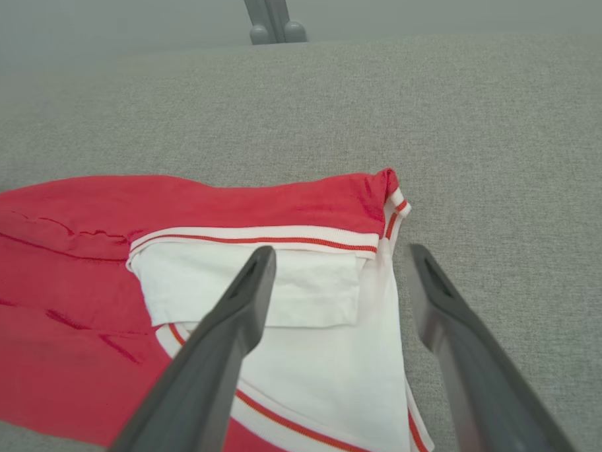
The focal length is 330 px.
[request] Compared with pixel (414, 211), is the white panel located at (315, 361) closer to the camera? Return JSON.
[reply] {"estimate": true}
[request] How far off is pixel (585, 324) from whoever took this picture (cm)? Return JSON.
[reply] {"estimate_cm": 17.0}
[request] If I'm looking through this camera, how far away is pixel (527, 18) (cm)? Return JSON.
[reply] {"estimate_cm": 53.1}
